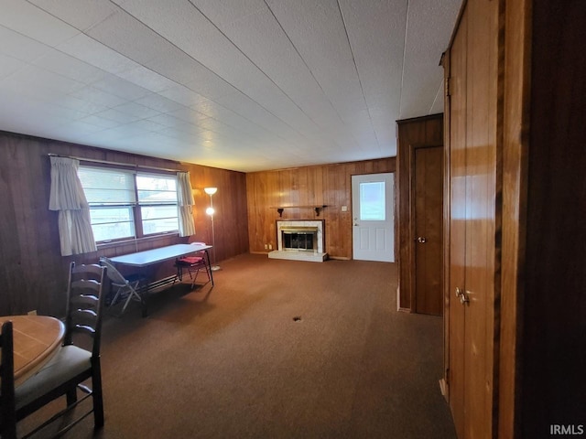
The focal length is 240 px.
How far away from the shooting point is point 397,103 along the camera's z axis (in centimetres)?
238

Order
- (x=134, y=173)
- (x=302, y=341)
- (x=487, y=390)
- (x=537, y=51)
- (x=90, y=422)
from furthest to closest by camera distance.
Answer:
(x=134, y=173), (x=302, y=341), (x=90, y=422), (x=487, y=390), (x=537, y=51)

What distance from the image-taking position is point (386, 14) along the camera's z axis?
4.11 ft

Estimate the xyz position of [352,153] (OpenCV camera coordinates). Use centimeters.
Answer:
(114, -128, 473)

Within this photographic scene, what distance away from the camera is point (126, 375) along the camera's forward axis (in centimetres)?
205

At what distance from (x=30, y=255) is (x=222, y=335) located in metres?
2.53

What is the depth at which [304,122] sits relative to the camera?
2824mm

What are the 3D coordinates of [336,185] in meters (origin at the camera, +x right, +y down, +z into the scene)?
(1.04, -0.82, 5.85)

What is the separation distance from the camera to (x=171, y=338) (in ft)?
8.48

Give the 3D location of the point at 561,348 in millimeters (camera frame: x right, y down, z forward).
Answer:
(660, 318, 601)

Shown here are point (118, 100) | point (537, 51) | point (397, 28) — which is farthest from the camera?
point (118, 100)

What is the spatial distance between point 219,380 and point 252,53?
238 cm

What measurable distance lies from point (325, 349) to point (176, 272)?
3.56 metres

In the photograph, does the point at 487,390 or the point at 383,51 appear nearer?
the point at 487,390

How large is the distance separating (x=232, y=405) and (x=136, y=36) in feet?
7.75

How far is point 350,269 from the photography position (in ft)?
16.3

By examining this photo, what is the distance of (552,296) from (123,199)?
188 inches

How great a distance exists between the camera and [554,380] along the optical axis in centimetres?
61

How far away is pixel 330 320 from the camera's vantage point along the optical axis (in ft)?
9.37

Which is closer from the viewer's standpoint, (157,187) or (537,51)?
(537,51)

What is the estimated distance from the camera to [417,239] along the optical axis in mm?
2814

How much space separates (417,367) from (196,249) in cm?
340

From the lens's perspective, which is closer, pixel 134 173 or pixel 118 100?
pixel 118 100
